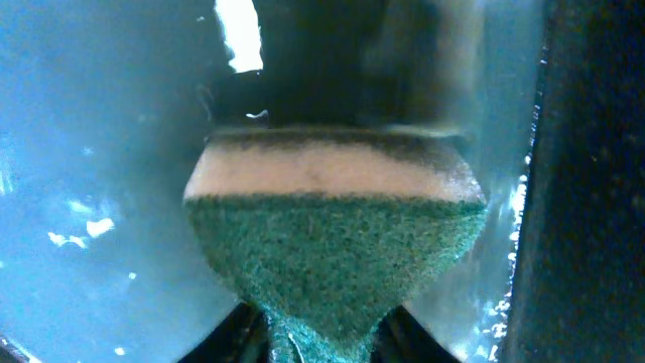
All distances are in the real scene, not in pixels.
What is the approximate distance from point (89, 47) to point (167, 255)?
57mm

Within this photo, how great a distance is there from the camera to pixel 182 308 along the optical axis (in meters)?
0.11

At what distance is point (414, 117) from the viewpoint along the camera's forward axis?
0.241ft

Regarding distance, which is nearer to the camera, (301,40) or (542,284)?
(301,40)

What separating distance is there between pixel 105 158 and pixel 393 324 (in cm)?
7.7

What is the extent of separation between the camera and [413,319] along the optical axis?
0.07 m

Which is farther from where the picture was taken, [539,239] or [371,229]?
[539,239]

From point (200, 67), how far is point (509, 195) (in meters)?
0.08

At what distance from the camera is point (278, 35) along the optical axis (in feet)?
0.21

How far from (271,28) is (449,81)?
0.04 meters

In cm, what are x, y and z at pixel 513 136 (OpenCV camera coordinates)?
(4.5, -1.0, 7.6)

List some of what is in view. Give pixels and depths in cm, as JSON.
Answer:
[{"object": "green sponge", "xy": [333, 242], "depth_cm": 6.2}]

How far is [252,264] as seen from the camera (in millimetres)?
66

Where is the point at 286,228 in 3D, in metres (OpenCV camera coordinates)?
(-0.006, 0.009, 0.062)

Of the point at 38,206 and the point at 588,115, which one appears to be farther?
the point at 38,206

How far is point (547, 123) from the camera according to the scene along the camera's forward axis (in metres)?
0.07

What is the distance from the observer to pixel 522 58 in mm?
67

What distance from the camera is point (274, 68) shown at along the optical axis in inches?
2.68
